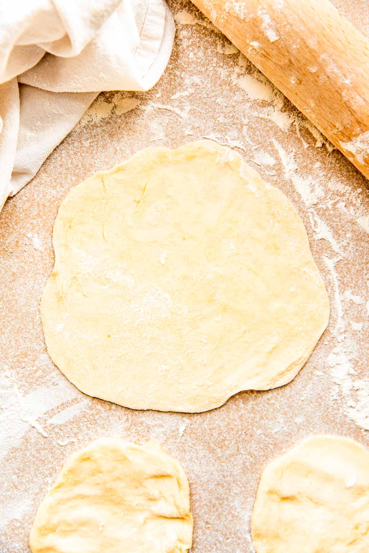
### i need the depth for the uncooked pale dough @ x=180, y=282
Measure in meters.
0.332 meters.

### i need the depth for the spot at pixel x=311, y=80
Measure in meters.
0.312 meters.

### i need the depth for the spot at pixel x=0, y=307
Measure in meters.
0.350 meters.

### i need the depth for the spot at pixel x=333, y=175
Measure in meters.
0.341 meters.

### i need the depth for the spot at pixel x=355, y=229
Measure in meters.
0.340 meters.

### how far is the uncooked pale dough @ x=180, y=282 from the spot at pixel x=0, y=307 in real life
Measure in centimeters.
13.1 centimeters.

